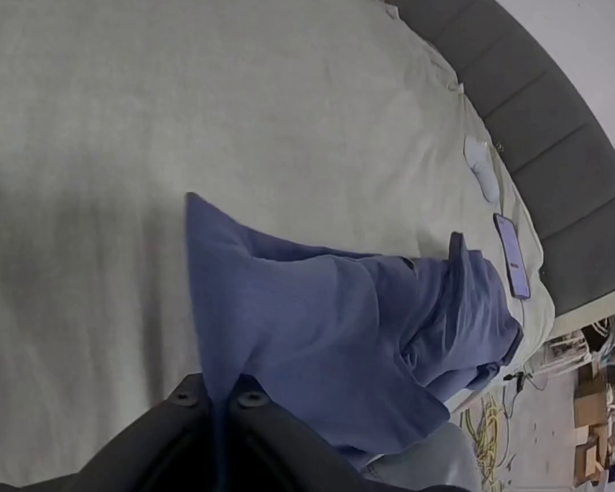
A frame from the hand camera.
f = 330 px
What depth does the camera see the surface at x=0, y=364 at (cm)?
Close to 10.0 centimeters.
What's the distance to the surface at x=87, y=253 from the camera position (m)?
About 0.149 meters.
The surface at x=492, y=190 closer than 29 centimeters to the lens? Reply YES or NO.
NO
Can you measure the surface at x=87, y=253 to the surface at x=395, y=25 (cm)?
Looks like 94.8 centimeters.
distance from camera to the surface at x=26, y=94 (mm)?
Depth: 146 millimeters.
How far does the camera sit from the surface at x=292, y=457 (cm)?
It's roughly 6.6 centimeters from the lens.
